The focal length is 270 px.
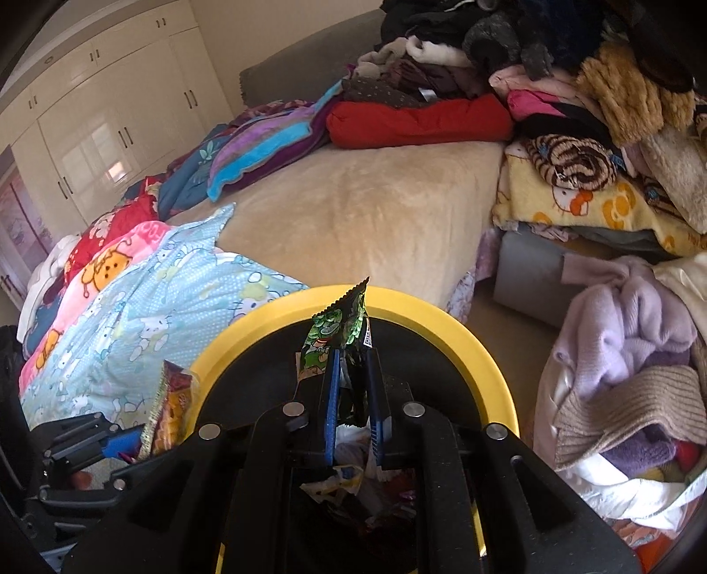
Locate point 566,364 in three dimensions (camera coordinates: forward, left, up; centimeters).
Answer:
(25.6, -27.5, -9.6)

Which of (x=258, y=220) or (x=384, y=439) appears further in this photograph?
(x=258, y=220)

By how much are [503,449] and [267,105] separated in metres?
1.714

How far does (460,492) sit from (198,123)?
3.280 meters

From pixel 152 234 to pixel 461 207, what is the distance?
796mm

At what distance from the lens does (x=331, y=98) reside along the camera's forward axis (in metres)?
0.700

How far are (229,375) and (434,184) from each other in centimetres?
44.4

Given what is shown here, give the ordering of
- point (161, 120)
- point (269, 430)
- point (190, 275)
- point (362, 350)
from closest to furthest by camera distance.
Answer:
point (269, 430) < point (362, 350) < point (190, 275) < point (161, 120)

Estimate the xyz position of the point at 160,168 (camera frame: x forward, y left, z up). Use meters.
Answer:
(2.080, 1.981, 1.260)

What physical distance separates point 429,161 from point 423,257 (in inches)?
8.84

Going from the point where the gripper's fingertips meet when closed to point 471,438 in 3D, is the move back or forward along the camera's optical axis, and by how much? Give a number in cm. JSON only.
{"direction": "back", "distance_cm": 5.9}

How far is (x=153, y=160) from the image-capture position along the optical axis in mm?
1991

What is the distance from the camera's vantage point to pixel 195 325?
311mm

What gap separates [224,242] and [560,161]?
2.302 feet

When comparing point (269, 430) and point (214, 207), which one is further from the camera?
point (214, 207)

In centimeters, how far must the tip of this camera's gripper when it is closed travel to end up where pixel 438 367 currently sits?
9.7

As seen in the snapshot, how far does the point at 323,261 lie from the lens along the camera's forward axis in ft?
1.186

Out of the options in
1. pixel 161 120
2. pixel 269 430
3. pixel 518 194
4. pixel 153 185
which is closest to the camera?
pixel 269 430

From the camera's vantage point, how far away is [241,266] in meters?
0.367

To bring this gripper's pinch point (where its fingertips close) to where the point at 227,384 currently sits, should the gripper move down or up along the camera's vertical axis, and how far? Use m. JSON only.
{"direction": "down", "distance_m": 0.054}

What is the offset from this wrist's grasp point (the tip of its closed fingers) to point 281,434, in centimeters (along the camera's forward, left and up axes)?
(-6.2, 2.1, -0.4)

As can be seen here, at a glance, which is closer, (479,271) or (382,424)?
(382,424)

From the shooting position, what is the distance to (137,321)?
36.7cm

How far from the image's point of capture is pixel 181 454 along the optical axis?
0.053 metres

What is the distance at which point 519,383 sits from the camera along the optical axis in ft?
1.698

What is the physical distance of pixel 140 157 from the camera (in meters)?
1.863

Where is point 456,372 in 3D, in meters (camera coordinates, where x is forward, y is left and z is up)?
(0.184, -0.078, -0.061)
